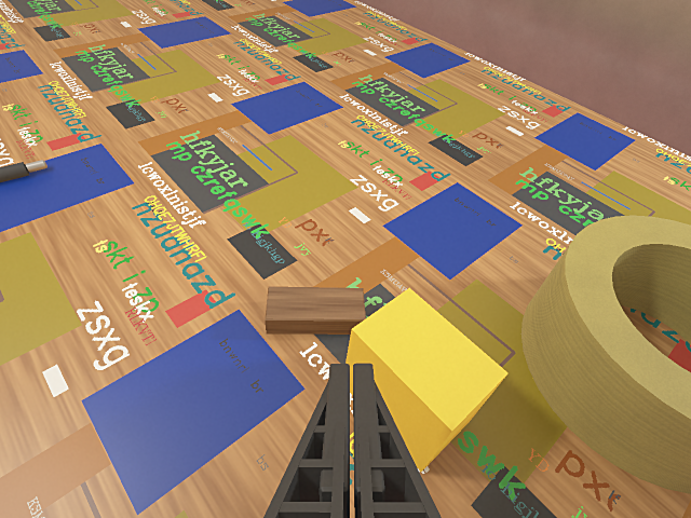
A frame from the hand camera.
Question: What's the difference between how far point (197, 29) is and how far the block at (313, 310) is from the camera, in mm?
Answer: 237 mm

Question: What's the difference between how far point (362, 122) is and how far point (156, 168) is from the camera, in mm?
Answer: 61 mm

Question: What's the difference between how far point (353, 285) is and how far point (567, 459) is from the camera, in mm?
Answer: 52 mm

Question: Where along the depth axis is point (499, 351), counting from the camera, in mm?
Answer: 208 mm

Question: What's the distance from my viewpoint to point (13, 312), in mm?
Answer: 200 mm

